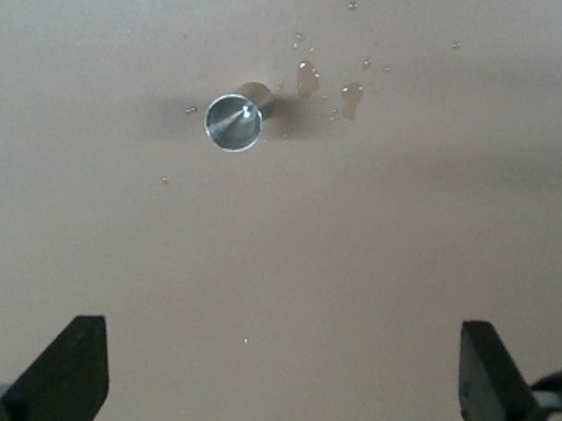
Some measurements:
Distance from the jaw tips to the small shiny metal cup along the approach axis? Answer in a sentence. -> Moving straight along its axis, the tool tip reaches the level of the small shiny metal cup after 35.6 centimetres.
